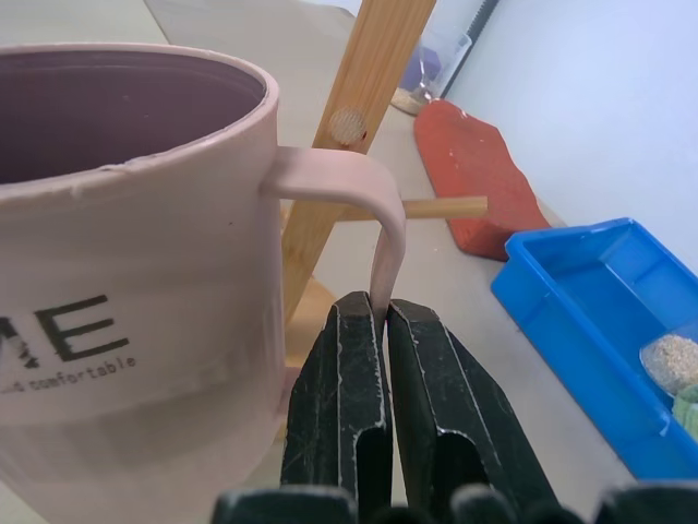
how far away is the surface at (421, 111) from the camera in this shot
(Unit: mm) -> 555 mm
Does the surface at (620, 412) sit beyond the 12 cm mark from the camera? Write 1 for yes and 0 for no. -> 1
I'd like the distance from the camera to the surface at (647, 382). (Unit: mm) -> 385 mm
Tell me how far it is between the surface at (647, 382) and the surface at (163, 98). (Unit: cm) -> 44.9 cm
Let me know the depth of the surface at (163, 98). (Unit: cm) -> 10.6 cm
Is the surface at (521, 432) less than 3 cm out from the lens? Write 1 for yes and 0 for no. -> 0
